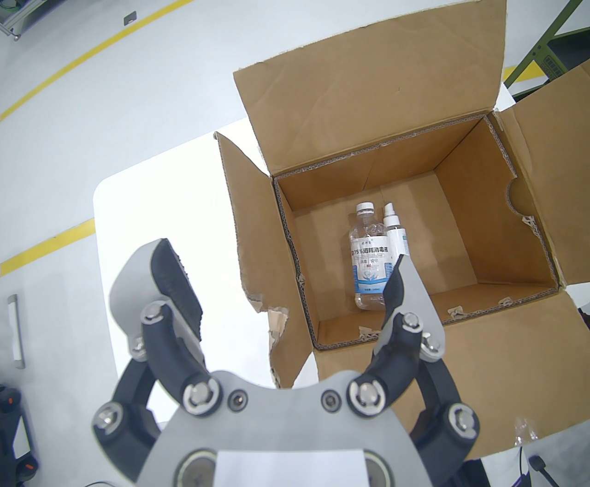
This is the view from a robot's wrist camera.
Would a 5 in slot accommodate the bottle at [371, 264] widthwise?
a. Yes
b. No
a
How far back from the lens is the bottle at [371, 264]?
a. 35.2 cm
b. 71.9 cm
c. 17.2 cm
a
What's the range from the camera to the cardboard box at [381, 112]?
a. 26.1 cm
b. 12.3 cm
a
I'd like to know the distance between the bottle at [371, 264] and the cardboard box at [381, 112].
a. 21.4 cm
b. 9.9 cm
a
